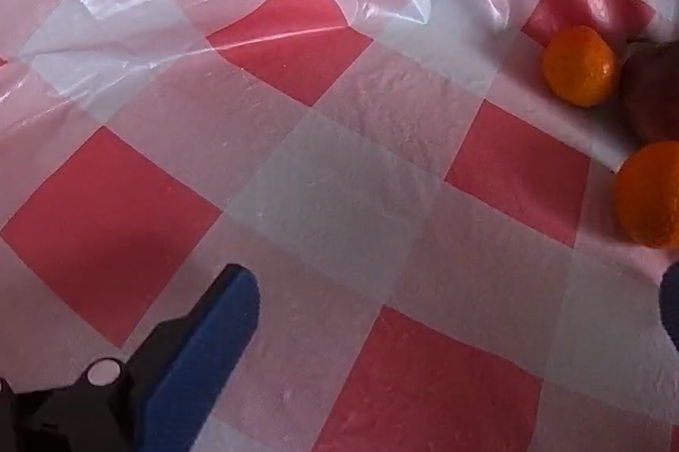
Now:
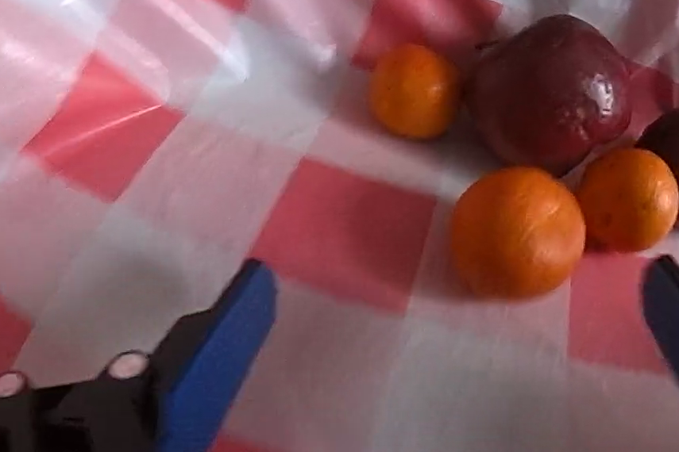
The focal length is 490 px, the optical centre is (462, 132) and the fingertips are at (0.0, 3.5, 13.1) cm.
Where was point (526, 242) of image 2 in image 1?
out of view
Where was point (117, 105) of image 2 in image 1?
[311, 16]
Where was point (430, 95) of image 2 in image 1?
[602, 72]
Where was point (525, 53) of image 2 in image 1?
out of view
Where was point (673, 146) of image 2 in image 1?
out of view
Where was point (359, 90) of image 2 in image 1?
[527, 54]
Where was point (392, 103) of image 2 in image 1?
[567, 72]
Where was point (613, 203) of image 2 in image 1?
out of view
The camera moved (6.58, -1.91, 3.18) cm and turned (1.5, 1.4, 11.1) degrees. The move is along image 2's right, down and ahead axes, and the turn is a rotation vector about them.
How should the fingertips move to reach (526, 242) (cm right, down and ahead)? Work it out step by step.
In image 1: out of view, so can't triangulate
Depth: about 14.7 cm
Right of the camera = (x - centre x) * depth / focal length = (526 - 462) * 14.7 / 490 = 1.9 cm
Down from the camera = (y - centre y) * depth / focal length = (242 - 132) * 14.7 / 490 = 3.3 cm
From the fingertips = (right, down, depth) - fingertips = (1.9, 3.3, 14.7) - (0.0, 3.5, 13.1) = (1.9, -0.2, 1.6) cm
If I closed now, would that point be between the fingertips? no
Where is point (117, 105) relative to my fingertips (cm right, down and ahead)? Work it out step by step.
In image 1: (311, 16)
Lens distortion: too large to triangulate
Depth: about 16.6 cm
Right of the camera: about -14.3 cm
Down from the camera: about -1.1 cm
From the fingertips = (right, down, depth) - fingertips = (-14.3, -1.1, 16.6) - (0.0, 3.5, 13.1) = (-14.3, -4.6, 3.5) cm
If I closed now, would that point be between the fingertips? no
